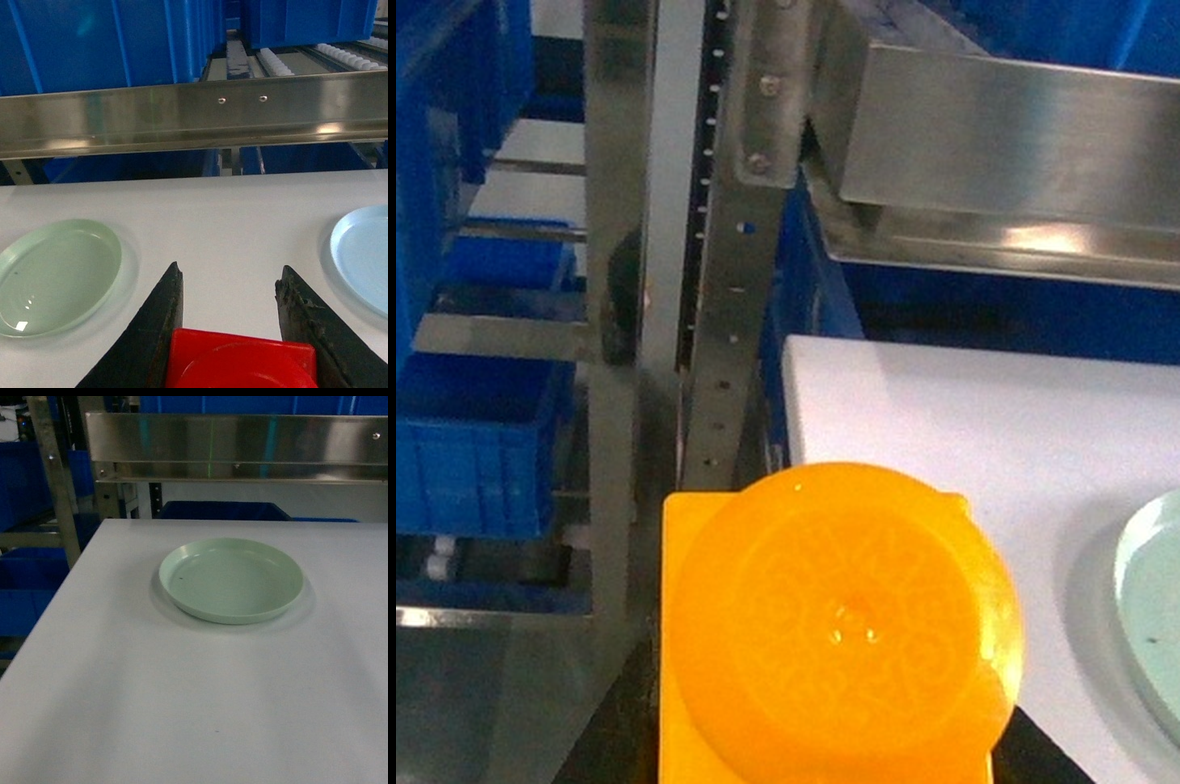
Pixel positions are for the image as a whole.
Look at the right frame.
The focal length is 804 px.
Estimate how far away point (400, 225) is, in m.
0.455
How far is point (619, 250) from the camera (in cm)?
54.6
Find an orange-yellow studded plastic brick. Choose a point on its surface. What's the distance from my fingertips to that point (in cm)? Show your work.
Where the fingertips would meet: pixel (786, 676), depth ≈ 10.0 cm
Orange-yellow studded plastic brick: pixel (831, 695), depth ≈ 6.4 cm
Forward = object depth - fingertip depth = 6.4 - 10.0 = -3.6 cm
Right of the fingertips ≈ 0.0 cm
Down from the fingertips ≈ -0.7 cm
Total distance = sqrt(forward^2 + right^2 + down^2) = sqrt((-3.6)^2 + 0.0^2 + (-0.7)^2) = 3.7 cm
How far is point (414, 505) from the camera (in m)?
0.915
